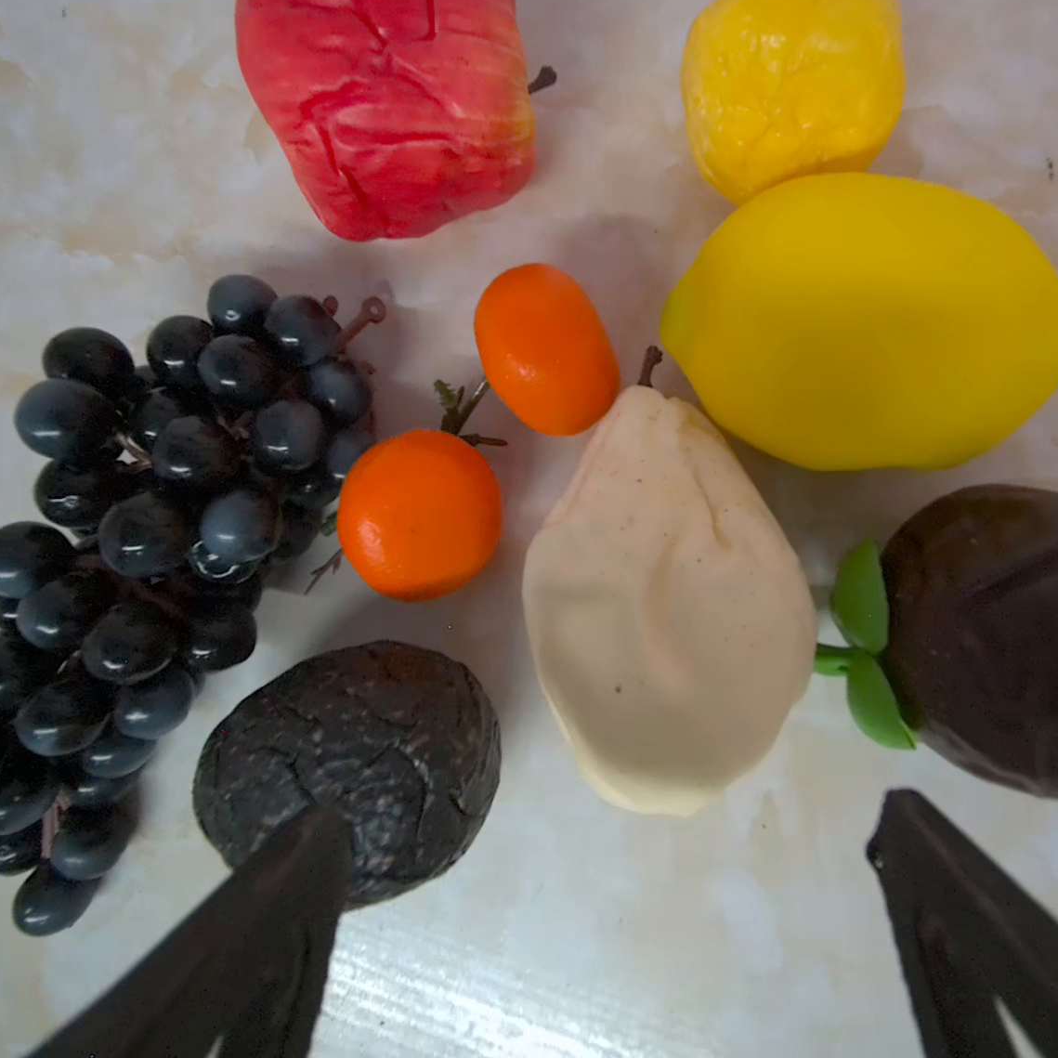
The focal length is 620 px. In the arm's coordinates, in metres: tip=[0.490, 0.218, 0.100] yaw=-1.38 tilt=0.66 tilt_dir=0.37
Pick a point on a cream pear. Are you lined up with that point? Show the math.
Cream pear: pixel (661, 598)
Going straight down, the gripper lands at: (634, 783)
Offset right in the picture ≈ 0.005 m
Offset up in the picture ≈ 0.034 m
Picture right, in the arm's axes = (cos(yaw), sin(yaw)) = (cos(-1.38), sin(-1.38)) = (0.190, -0.982)
Picture up, in the arm's axes = (-sin(yaw), cos(yaw)) = (0.982, 0.190)
Move = offset right × picture right + offset up × picture up = 0.005 × (0.190, -0.982) + 0.034 × (0.982, 0.190) = (0.034, 0.002) m
New position = tip + move = (0.490, 0.218) + (0.034, 0.002) = (0.524, 0.220) m
Length of the move = √(0.034² + 0.002²) = 0.034 m
Lined up (within 0.02 m)? 0.034 ≥ 0.02, so no
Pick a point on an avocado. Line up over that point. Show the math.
Avocado: pixel (362, 764)
Going straight down, the gripper lands at: (634, 783)
Offset right in the picture ≈ -0.057 m
Offset up in the picture ≈ 0.001 m
Picture right, in the arm's axes = (cos(yaw), sin(yaw)) = (cos(-1.38), sin(-1.38)) = (0.190, -0.982)
Picture up, in the arm's axes = (-sin(yaw), cos(yaw)) = (0.982, 0.190)
Move = offset right × picture right + offset up × picture up = -0.057 × (0.190, -0.982) + 0.001 × (0.982, 0.190) = (-0.010, 0.056) m
New position = tip + move = (0.490, 0.218) + (-0.010, 0.056) = (0.480, 0.274) m
Length of the move = √((-0.010)² + 0.056²) = 0.057 m
Lined up before the move (within 0.02 m)? 0.057 ≥ 0.02, so no
